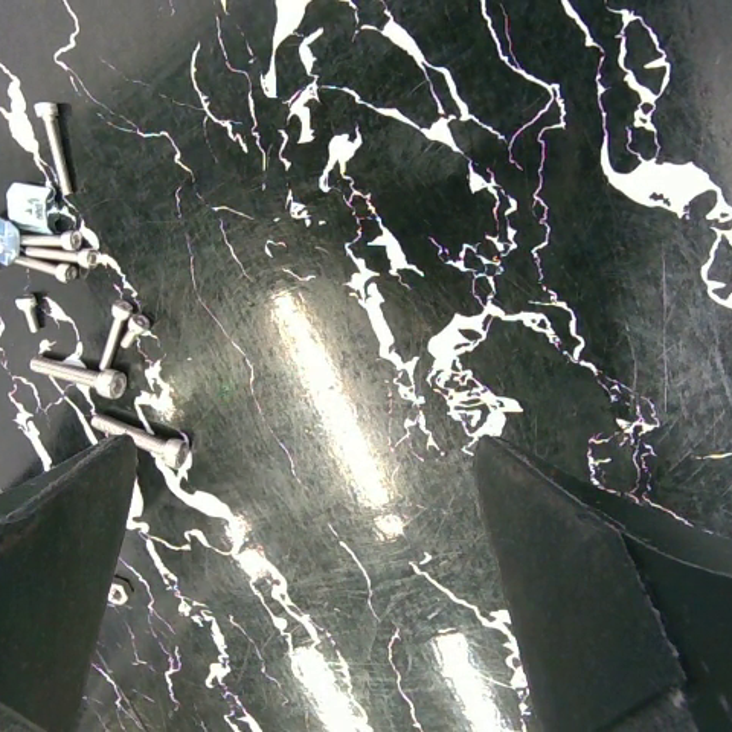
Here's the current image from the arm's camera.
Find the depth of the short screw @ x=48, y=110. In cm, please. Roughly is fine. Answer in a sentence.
The camera sees the short screw @ x=48, y=110 at a depth of 23 centimetres.
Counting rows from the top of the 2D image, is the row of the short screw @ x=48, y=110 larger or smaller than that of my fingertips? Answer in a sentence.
The row number is smaller for the short screw @ x=48, y=110.
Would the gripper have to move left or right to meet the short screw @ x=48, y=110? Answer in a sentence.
With the gripper as reference, the short screw @ x=48, y=110 sits to the left.
